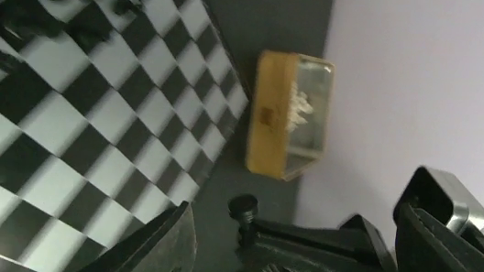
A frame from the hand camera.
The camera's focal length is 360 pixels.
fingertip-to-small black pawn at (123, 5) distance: 24.0 centimeters
